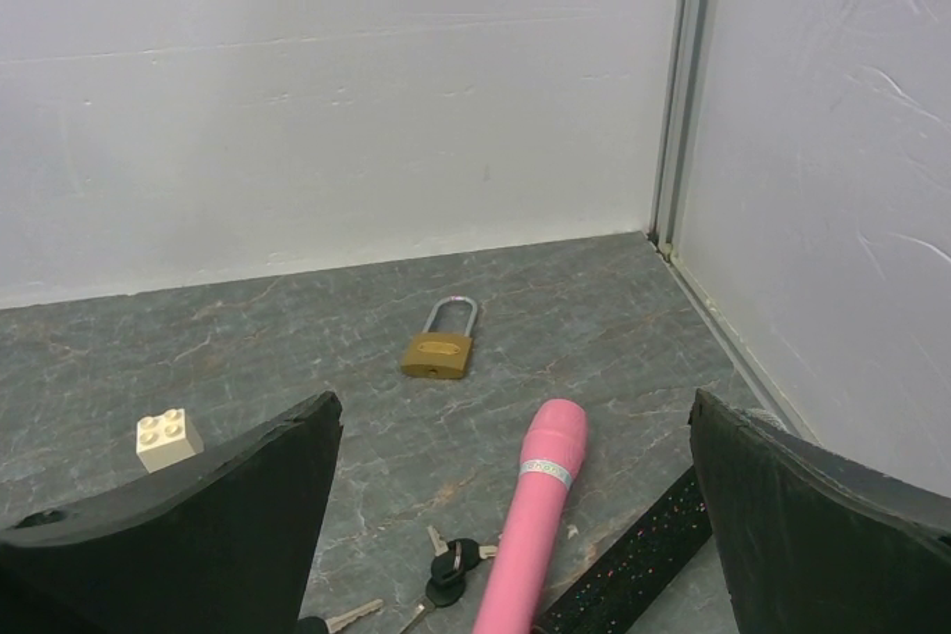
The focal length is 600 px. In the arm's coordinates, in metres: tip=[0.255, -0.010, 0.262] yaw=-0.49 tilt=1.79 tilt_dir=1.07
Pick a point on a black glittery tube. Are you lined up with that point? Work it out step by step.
Black glittery tube: pixel (629, 563)
Going straight down, the gripper lands: below the picture
Gap right in the picture ≈ 0.059 m
Gap up in the picture ≈ 0.087 m
Picture right, in the arm's axes = (cos(yaw), sin(yaw)) = (cos(-0.49), sin(-0.49)) = (0.882, -0.471)
Picture up, in the arm's axes = (-sin(yaw), cos(yaw)) = (0.471, 0.882)
Move = gap right · picture right + gap up · picture up = 0.059 · (0.882, -0.471) + 0.087 · (0.471, 0.882) = (0.093, 0.049) m
Target = tip + move = (0.255, -0.010) + (0.093, 0.049) = (0.348, 0.039) m
Distance to move = √(0.093² + 0.049²) = 0.105 m
Lined up (within 0.02 m)? 0.105 ≥ 0.02, so no
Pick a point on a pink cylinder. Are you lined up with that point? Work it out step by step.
Pink cylinder: pixel (530, 534)
Going straight down, the gripper lands: below the picture
Gap right in the picture ≈ 0.002 m
Gap up in the picture ≈ 0.110 m
Picture right, in the arm's axes = (cos(yaw), sin(yaw)) = (cos(-0.49), sin(-0.49)) = (0.882, -0.471)
Picture up, in the arm's axes = (-sin(yaw), cos(yaw)) = (0.471, 0.882)
Move = gap right · picture right + gap up · picture up = 0.002 · (0.882, -0.471) + 0.110 · (0.471, 0.882) = (0.054, 0.096) m
Target = tip + move = (0.255, -0.010) + (0.054, 0.096) = (0.309, 0.086) m
Distance to move = √(0.054² + 0.096²) = 0.110 m
Lined up (within 0.02 m)? 0.110 ≥ 0.02, so no
